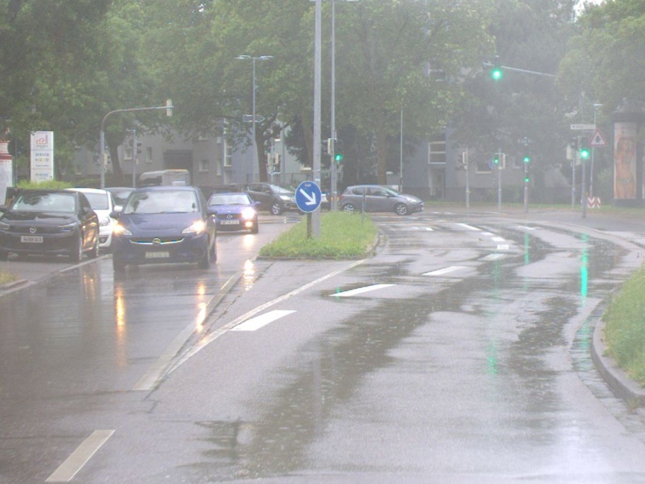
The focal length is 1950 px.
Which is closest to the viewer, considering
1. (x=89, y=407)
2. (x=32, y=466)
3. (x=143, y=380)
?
(x=32, y=466)

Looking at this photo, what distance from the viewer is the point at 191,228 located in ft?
112

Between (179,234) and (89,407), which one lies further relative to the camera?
(179,234)

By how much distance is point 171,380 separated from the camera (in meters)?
14.7

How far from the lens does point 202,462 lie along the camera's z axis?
10.9 meters

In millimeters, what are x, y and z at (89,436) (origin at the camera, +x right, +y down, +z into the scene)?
(-1389, 1152, 11726)

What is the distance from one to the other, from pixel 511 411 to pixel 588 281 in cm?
6529

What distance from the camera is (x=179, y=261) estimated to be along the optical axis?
34.2 m

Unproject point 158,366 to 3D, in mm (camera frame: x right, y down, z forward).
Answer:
(-1358, 1025, 16237)

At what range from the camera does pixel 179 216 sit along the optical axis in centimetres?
3465

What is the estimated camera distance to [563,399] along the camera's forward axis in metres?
13.8

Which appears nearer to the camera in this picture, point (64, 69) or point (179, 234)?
point (179, 234)

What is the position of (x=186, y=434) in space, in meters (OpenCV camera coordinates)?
(-0.82, 1.16, 11.89)

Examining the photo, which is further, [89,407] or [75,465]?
[89,407]

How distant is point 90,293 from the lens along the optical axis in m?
39.3

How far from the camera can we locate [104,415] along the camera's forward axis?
501 inches

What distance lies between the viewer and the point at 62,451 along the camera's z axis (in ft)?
37.0

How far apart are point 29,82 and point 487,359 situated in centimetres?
4573

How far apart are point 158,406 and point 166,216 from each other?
856 inches

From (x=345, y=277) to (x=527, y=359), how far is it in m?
13.2

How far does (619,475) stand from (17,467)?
128 inches

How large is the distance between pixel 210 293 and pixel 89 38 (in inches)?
1077

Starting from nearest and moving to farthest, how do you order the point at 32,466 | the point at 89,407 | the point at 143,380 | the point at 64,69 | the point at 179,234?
the point at 32,466 < the point at 89,407 < the point at 143,380 < the point at 179,234 < the point at 64,69
